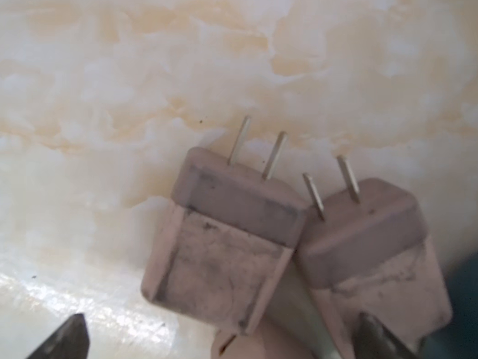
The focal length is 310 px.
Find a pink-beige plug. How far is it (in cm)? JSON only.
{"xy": [365, 258], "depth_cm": 9.2}
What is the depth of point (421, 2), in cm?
10.8
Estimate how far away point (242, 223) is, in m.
0.09
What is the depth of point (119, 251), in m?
0.12
